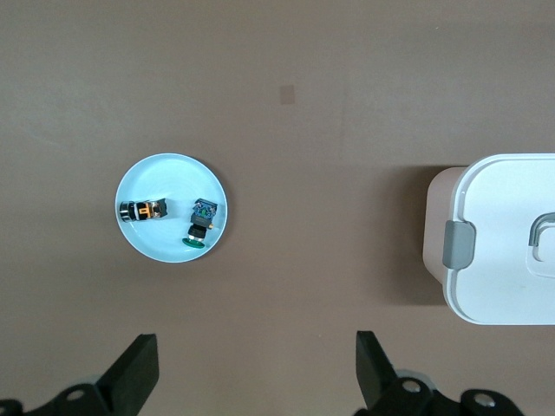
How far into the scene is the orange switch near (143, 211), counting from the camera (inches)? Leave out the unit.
21.2

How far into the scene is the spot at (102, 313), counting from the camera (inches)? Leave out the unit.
23.8

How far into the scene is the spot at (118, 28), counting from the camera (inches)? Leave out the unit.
20.6

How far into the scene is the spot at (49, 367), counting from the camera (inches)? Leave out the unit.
24.4

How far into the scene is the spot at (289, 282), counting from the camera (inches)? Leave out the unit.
23.8

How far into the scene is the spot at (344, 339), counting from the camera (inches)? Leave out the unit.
24.7

